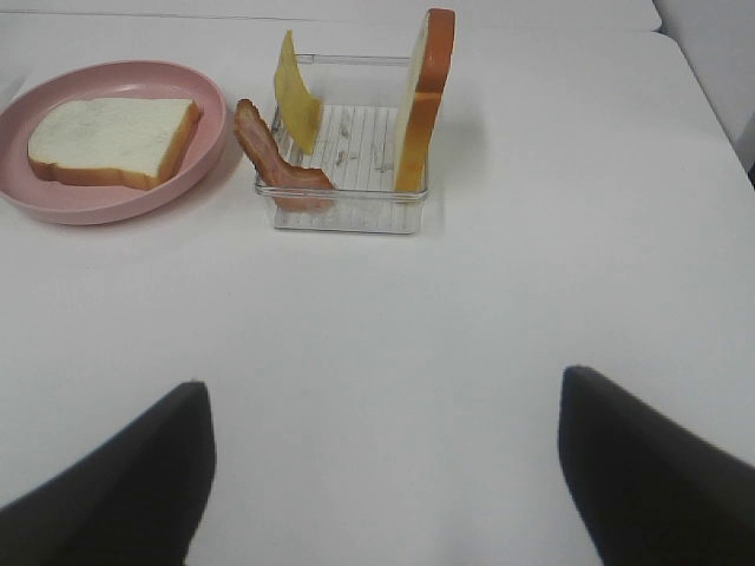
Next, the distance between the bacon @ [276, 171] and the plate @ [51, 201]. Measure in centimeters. Just about 19 centimeters.
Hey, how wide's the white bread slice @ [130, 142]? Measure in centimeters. Probably around 14 centimeters.
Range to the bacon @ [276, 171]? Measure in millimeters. 460 millimeters, roughly.
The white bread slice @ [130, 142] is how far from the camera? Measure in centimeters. The white bread slice @ [130, 142] sits about 51 centimeters away.
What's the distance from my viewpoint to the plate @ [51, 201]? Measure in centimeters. Its depth is about 49 centimeters.
